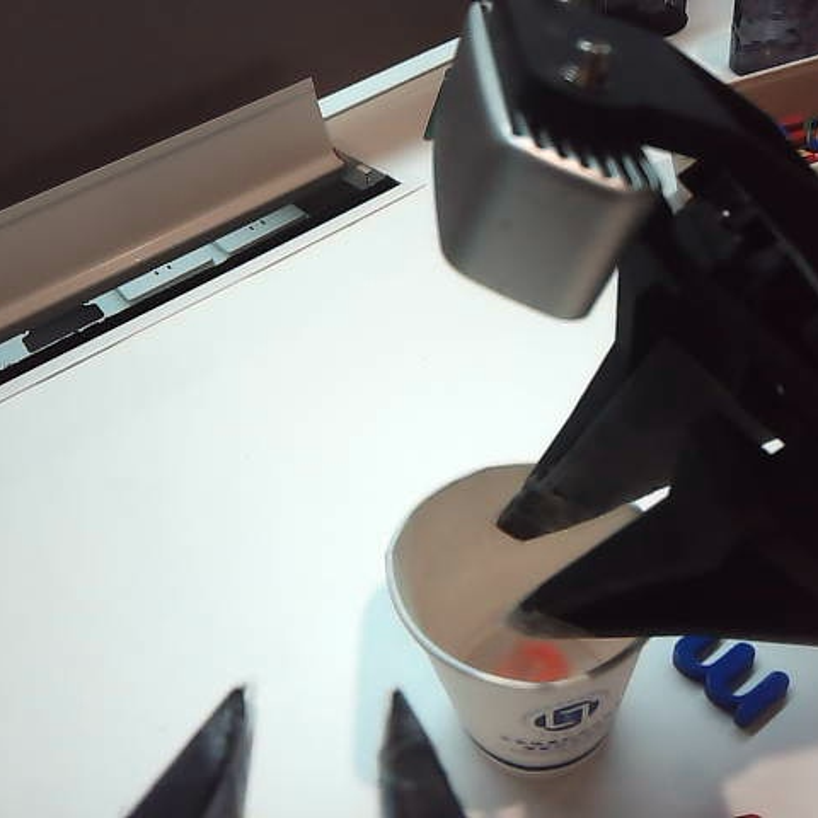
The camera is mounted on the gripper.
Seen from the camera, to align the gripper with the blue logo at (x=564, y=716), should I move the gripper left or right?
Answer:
right
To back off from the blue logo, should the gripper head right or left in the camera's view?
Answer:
left
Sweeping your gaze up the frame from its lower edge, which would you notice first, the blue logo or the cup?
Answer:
the blue logo
